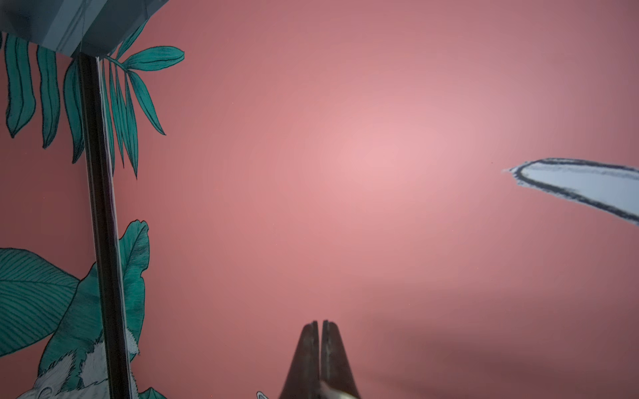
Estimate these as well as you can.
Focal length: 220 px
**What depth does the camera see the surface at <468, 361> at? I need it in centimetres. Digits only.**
20

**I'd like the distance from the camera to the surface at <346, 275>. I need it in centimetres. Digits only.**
26

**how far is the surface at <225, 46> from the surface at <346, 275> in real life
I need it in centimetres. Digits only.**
37

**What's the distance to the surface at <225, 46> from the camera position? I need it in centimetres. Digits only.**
36

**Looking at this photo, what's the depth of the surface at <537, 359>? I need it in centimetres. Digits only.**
18

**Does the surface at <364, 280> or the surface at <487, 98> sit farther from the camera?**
surface at <364, 280>

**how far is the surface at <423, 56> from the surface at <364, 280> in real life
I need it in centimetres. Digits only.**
22

